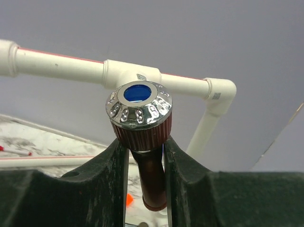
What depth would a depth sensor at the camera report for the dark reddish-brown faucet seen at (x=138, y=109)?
The camera is 10.3 cm from the dark reddish-brown faucet seen at (x=138, y=109).
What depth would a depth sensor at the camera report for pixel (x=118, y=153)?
The camera is 10.2 cm from pixel (x=118, y=153).
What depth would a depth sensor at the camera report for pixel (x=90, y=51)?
The camera is 49.0 cm from pixel (x=90, y=51).
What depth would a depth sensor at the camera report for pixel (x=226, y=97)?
The camera is 24.8 cm from pixel (x=226, y=97).
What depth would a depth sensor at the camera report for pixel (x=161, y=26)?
The camera is 43.8 cm from pixel (x=161, y=26).
